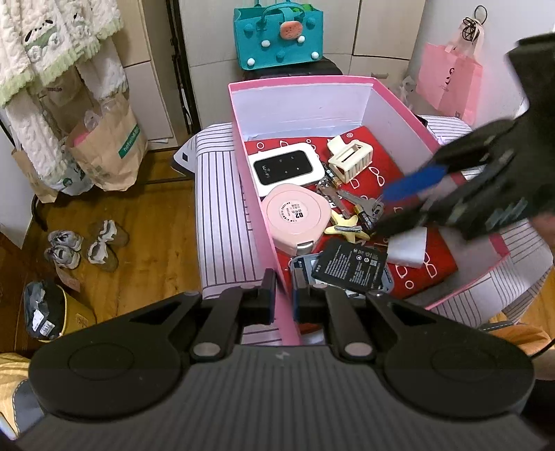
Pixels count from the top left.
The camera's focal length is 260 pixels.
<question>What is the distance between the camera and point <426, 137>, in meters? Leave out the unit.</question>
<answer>0.254</answer>
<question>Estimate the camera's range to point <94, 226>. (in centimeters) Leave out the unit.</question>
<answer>98.8</answer>
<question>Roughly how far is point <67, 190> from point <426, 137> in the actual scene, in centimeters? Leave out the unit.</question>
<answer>129.2</answer>
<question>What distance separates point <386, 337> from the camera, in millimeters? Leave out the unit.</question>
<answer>65</answer>
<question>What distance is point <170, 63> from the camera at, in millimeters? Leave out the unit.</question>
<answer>1017</answer>
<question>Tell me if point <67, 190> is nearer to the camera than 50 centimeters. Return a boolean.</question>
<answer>false</answer>
